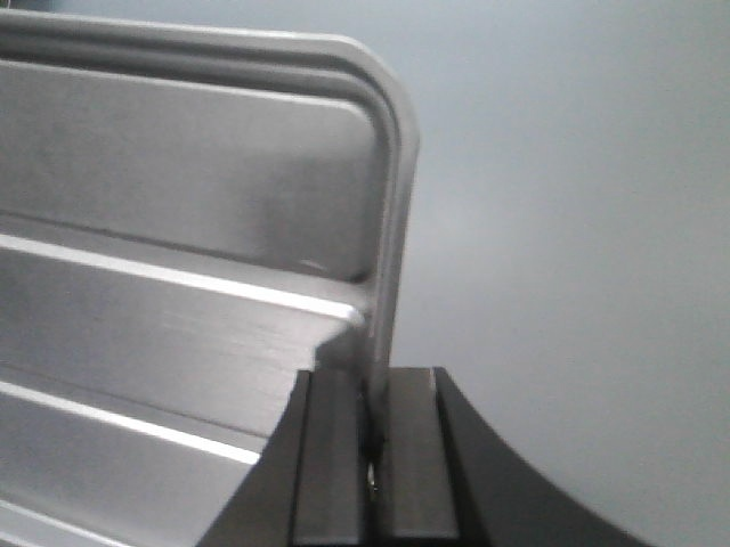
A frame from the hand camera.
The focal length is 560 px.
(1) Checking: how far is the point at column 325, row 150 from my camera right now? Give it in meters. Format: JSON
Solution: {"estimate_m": 0.116}
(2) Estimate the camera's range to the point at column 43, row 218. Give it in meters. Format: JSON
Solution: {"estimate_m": 0.146}
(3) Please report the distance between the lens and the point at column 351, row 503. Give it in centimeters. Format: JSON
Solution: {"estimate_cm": 7.6}
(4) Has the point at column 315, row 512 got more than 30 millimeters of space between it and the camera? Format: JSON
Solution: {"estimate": true}
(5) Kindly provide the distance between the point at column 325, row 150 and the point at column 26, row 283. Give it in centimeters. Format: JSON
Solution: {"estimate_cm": 9.3}
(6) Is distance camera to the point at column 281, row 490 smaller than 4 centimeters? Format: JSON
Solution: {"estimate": false}
